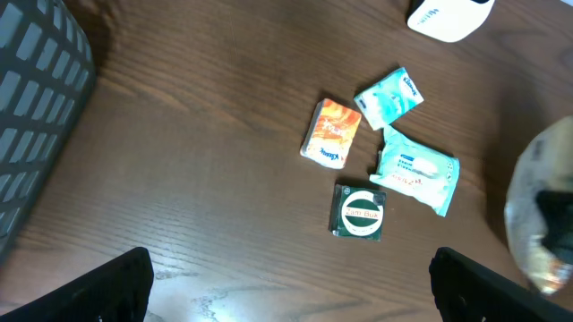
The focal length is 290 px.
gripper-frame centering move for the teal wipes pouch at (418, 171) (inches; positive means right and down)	6.5, 4.0
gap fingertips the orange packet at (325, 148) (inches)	10.3
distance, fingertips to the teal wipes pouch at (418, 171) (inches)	12.7
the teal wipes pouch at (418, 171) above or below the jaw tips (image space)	above
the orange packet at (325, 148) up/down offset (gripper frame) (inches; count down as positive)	2.7
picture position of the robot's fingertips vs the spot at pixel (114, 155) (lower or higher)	lower
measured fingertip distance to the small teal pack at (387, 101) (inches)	12.5
